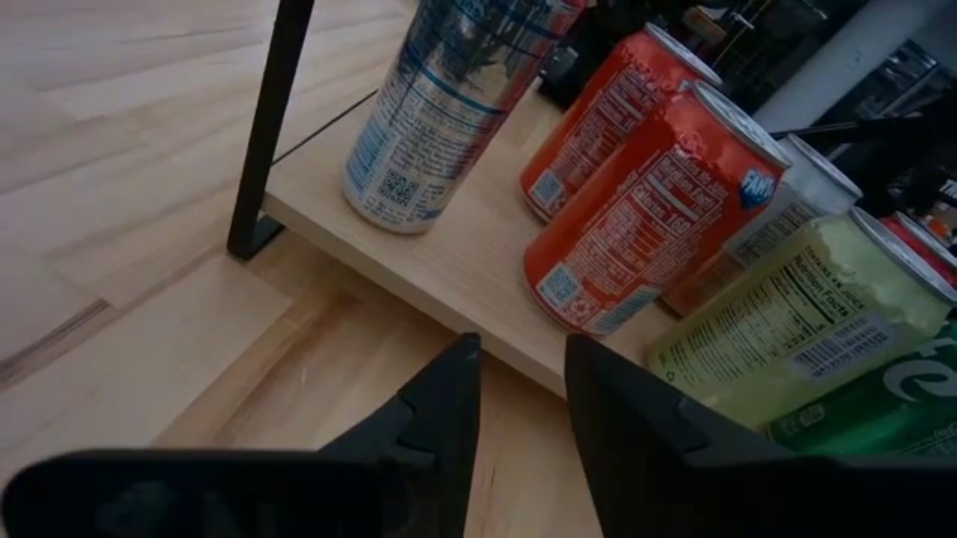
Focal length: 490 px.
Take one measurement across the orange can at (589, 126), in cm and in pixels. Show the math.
Actual size: about 12.1 cm
Endpoints: (520, 182), (686, 50)
Apparent size = sqrt((686 - 520)^2 + (182 - 50)^2) = 212 px
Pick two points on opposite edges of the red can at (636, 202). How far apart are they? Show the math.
Actual size: about 6.4 cm
Endpoints: (601, 166), (698, 264)
Apparent size = sqrt((698 - 601)^2 + (264 - 166)^2) = 138 px
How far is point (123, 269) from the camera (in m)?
0.202
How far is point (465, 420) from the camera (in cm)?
7.4
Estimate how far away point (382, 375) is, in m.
0.233
